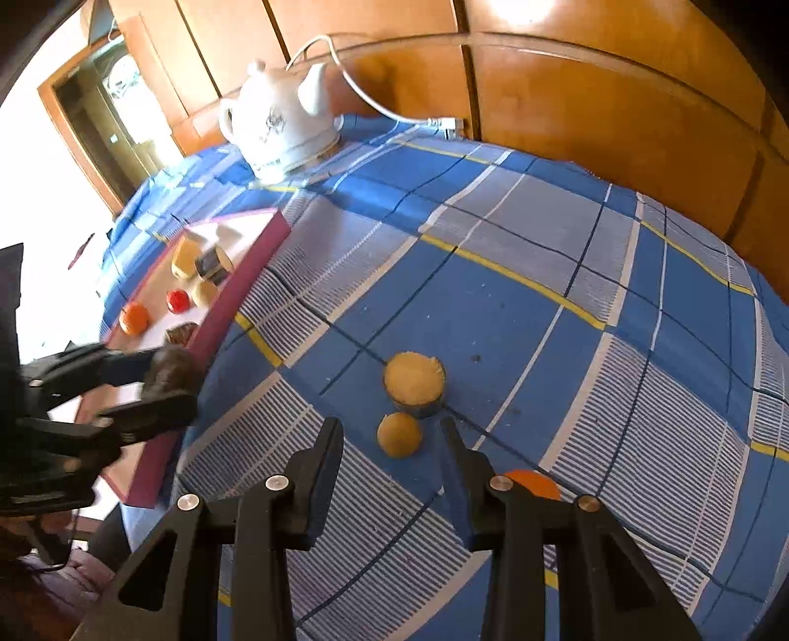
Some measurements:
depth to the small yellow round fruit seen at (398, 430): 5.9 inches.
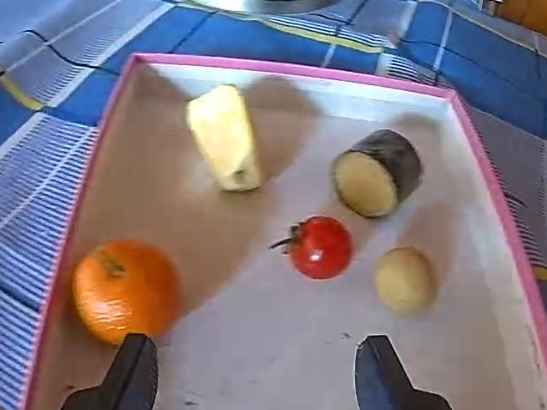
depth to the orange seen at (125, 286): 6.5 inches.
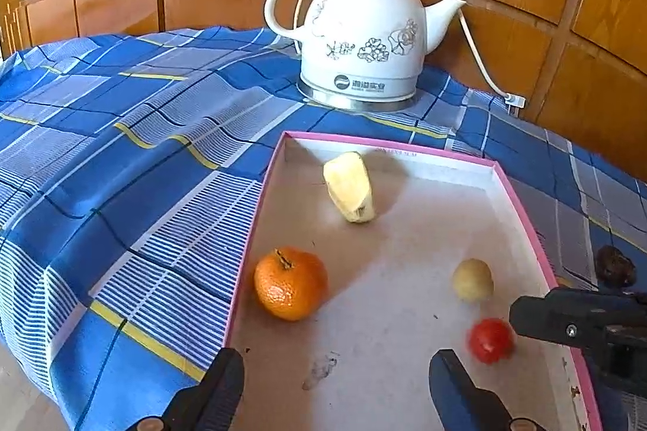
depth to the orange: 6.9 inches.
